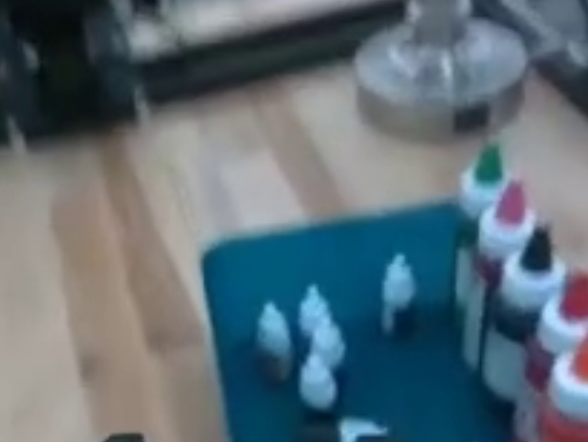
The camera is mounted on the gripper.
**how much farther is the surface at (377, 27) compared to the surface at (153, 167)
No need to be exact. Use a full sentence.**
The front-to-back separation from the surface at (153, 167) back to the surface at (377, 27) is 124mm.

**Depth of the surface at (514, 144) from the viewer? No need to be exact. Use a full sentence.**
The camera is separated from the surface at (514, 144) by 714mm.

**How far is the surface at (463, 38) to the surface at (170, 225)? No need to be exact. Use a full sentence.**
distance from the surface at (463, 38) to the surface at (170, 225) is roughly 266mm

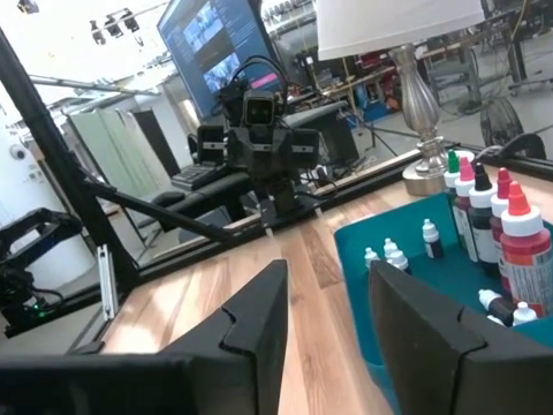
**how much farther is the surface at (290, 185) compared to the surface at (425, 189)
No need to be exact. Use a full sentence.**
The front-to-back separation from the surface at (425, 189) back to the surface at (290, 185) is 122mm.

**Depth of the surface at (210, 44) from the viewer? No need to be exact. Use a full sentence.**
The camera is separated from the surface at (210, 44) by 1248mm.

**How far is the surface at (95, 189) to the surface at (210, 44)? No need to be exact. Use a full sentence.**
distance from the surface at (95, 189) to the surface at (210, 44) is roughly 741mm

